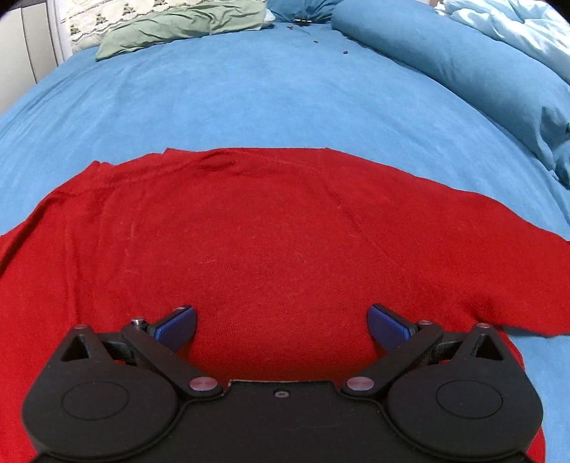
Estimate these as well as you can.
**Question:** whats closer to the camera the point at 200,105 or the point at 217,232
**Answer:** The point at 217,232.

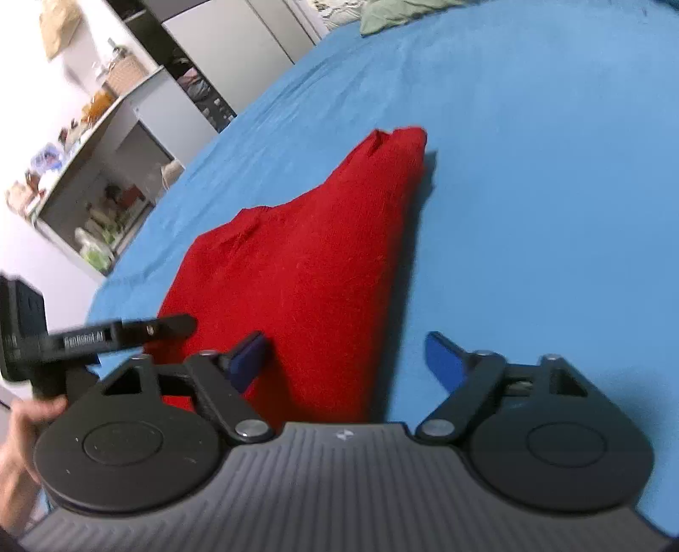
**Question:** whats closer to the camera the point at 272,32 or the point at 571,329
**Answer:** The point at 571,329.

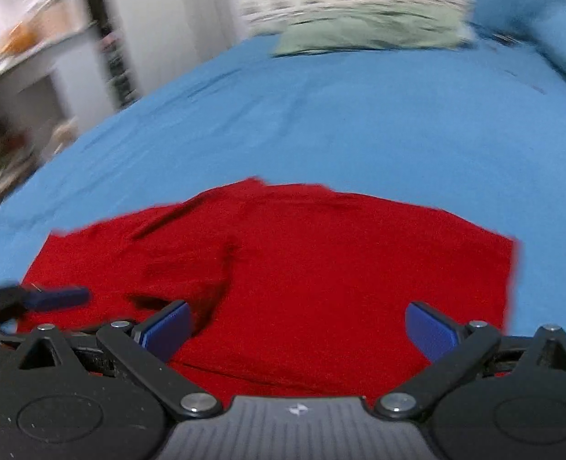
**Question:** whats closer to the camera the point at 499,308 or the point at 372,275
**Answer:** The point at 499,308.

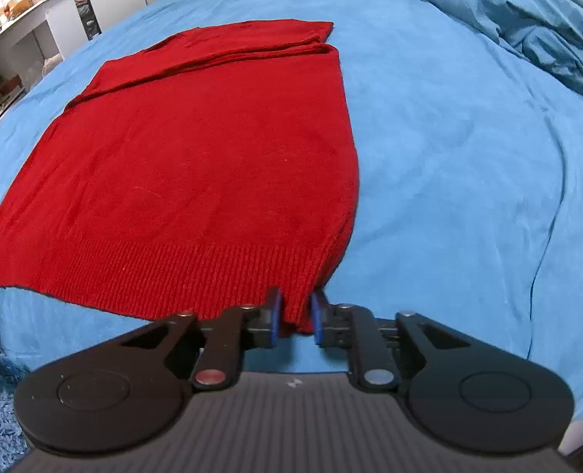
**Question:** whats closer to the camera the point at 137,232 or the point at 506,116
**Answer:** The point at 137,232.

